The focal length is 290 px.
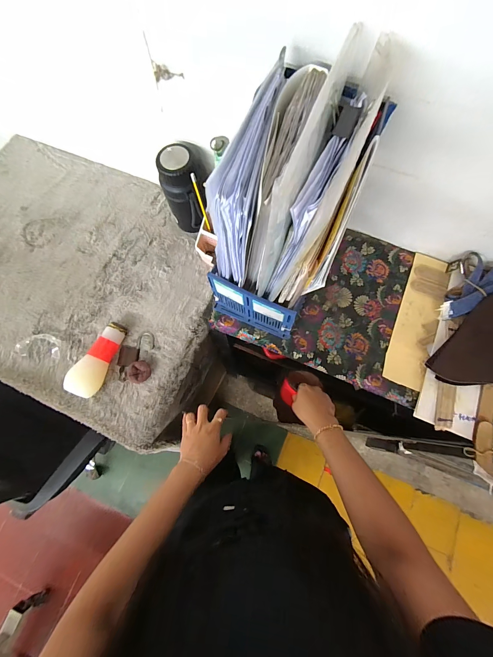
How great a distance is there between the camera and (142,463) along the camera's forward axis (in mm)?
1302

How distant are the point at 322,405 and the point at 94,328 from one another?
55.1 cm

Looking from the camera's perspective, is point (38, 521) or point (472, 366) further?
point (38, 521)

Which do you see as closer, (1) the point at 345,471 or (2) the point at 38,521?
(1) the point at 345,471

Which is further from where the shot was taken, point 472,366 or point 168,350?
point 168,350

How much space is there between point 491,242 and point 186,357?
2.215 feet

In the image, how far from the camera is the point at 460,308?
0.562m

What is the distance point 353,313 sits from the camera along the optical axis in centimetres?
60.0

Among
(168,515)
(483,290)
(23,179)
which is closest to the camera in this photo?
(168,515)

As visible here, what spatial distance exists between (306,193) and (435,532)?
4.945ft

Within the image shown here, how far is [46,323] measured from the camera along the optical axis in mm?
694

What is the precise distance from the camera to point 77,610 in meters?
0.324

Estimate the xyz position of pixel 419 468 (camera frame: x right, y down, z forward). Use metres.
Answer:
(0.756, 0.613, 1.249)

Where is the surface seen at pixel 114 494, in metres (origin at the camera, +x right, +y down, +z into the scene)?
(-0.575, 0.722, 1.243)

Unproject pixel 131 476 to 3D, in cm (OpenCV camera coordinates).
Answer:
(-51.4, 66.3, 127.9)

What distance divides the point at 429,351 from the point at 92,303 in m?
0.764

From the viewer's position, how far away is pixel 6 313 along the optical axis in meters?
0.698

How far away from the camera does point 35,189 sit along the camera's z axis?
31.52 inches

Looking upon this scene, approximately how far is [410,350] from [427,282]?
0.520ft

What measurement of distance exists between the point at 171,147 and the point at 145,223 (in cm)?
23.6

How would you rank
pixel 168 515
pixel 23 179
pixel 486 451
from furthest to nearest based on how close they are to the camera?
pixel 23 179 > pixel 486 451 > pixel 168 515

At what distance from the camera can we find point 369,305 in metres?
0.602

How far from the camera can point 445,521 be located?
1.189 metres
